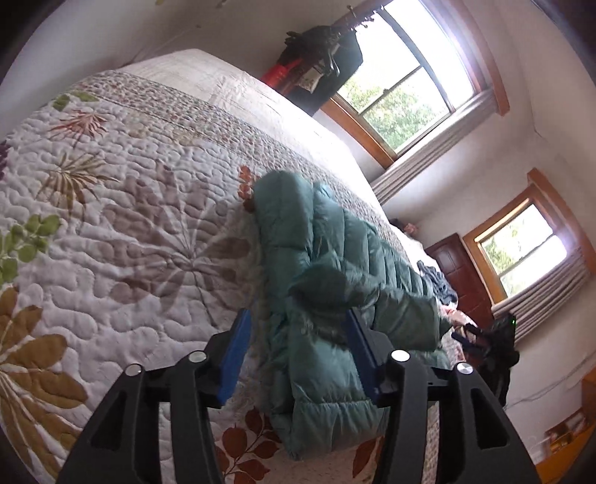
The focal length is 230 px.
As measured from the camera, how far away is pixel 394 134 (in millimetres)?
2055

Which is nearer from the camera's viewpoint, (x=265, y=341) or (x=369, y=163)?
(x=265, y=341)

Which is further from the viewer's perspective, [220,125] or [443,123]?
[443,123]

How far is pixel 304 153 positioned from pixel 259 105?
227mm

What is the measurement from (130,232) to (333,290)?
186 millimetres

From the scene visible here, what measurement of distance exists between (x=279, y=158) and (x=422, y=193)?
2.723 meters

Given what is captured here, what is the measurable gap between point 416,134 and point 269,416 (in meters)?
2.751

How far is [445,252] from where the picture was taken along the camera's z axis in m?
2.555

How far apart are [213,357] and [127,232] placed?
0.158 m

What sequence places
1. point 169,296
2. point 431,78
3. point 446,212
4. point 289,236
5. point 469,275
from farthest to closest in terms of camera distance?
1. point 446,212
2. point 469,275
3. point 431,78
4. point 289,236
5. point 169,296

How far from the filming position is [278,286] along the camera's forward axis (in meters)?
0.214

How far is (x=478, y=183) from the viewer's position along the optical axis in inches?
93.56

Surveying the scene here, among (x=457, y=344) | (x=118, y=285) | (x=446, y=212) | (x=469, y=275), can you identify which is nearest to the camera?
(x=118, y=285)

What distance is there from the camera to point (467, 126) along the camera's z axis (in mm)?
1621

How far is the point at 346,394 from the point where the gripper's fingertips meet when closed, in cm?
7.7

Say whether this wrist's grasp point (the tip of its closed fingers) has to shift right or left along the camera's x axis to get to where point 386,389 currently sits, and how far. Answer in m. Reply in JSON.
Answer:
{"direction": "right", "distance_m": 0.030}

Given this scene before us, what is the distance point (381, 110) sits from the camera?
1.817 metres

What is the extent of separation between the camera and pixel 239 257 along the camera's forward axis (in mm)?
237

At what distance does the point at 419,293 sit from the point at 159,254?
0.441 meters

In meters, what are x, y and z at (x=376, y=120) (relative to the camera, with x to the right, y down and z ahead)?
(0.799, -1.334, 1.904)

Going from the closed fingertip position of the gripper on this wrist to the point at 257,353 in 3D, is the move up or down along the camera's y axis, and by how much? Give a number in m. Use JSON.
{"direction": "down", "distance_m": 0.055}

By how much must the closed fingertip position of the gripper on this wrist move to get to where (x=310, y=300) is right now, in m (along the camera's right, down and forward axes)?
(0.012, 0.004, 0.057)

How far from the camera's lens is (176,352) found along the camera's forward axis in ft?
0.469

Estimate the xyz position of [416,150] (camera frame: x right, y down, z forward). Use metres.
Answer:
(1.231, -1.062, 1.953)

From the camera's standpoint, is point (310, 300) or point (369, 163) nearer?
point (310, 300)

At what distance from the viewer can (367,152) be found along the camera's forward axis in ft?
6.790

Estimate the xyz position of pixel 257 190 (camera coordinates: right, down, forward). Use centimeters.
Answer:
(-4.9, -7.8, 27.5)
